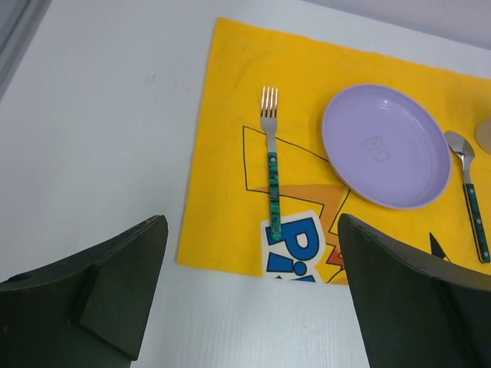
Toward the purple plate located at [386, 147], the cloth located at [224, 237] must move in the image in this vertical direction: up.
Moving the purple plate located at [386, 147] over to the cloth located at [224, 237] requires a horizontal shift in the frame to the left.
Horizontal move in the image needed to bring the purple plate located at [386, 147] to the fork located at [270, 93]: left.
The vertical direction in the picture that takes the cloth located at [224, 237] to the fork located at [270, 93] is up.
